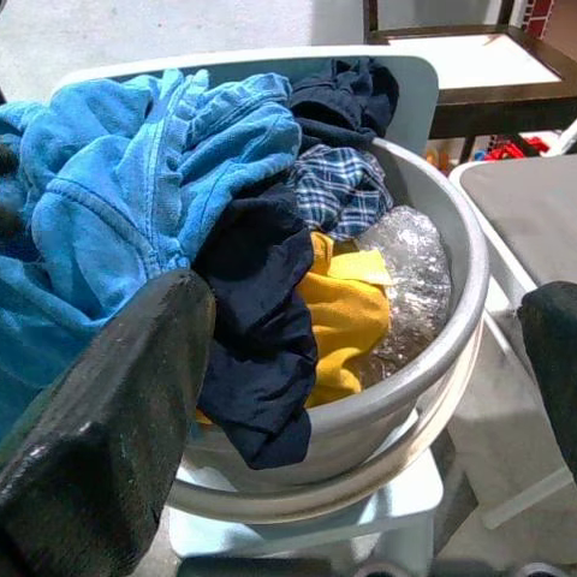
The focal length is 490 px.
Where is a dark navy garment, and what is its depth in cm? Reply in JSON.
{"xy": [254, 259], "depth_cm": 25.2}
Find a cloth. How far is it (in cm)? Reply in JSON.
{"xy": [343, 192], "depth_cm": 34.4}
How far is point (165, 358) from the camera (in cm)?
7.7
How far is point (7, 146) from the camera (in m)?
0.229
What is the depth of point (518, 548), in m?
0.794
